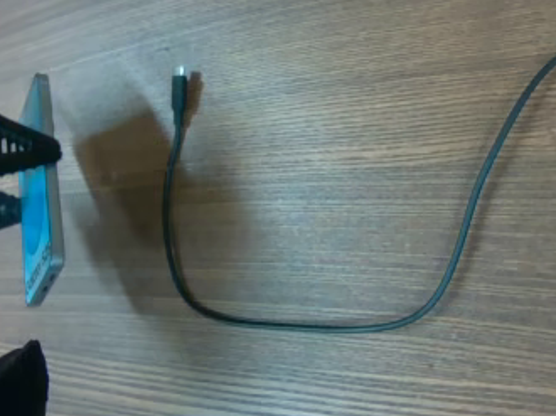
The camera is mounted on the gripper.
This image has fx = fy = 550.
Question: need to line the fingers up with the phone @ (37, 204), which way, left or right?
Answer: From the hand's current position, the phone @ (37, 204) is to the left.

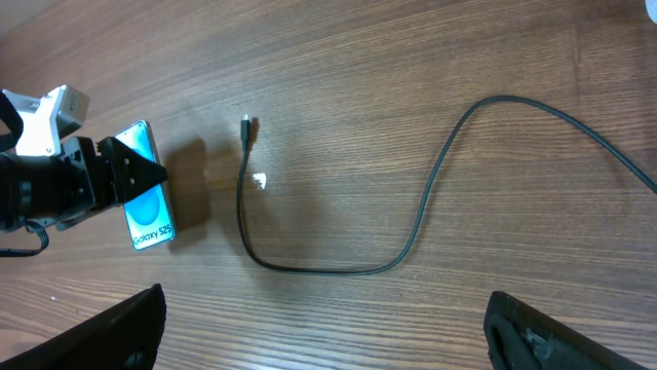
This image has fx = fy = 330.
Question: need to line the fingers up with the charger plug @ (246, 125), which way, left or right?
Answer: From the hand's current position, the charger plug @ (246, 125) is to the left.

